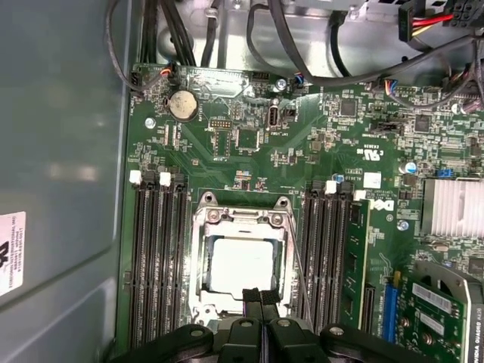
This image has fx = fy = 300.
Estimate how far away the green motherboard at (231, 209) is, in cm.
22.6
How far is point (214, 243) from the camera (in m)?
0.21
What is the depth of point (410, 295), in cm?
20.2
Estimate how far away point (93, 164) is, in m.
0.18
